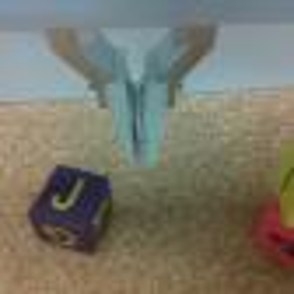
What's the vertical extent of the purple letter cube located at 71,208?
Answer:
3.6 centimetres
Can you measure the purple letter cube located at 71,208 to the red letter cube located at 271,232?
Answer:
10.9 centimetres
